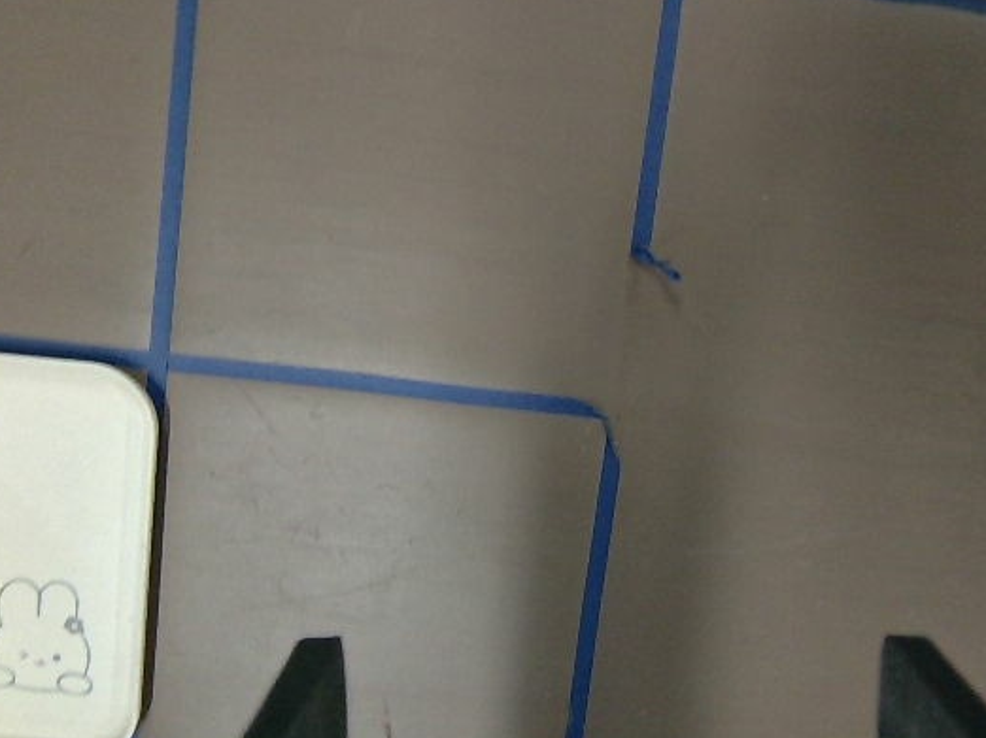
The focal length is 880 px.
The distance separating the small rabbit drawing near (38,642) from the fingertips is 43.2 cm.
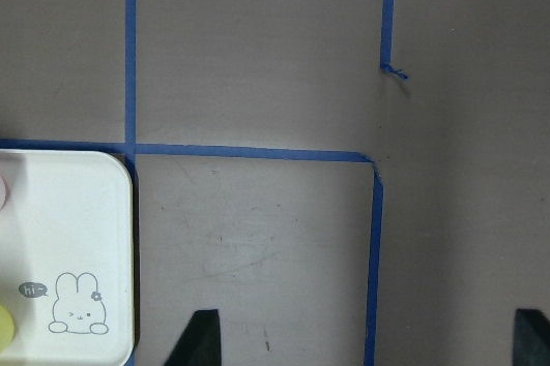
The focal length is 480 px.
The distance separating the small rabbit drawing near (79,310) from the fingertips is 42.7 cm.
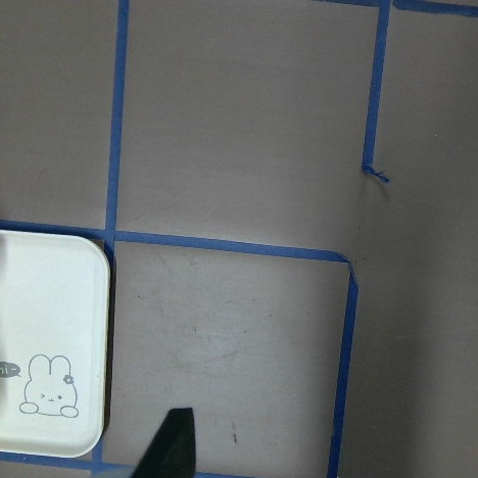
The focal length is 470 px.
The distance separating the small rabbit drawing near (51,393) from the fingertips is 42.5 cm.
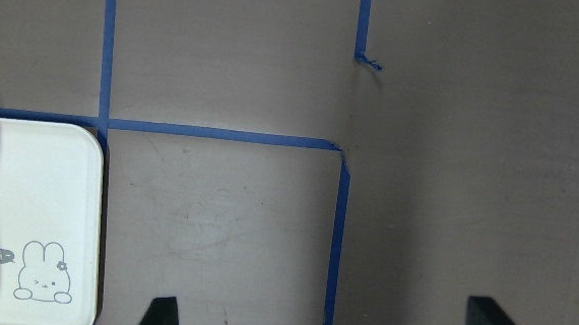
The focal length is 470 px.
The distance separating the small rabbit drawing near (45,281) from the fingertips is 42.1 cm.
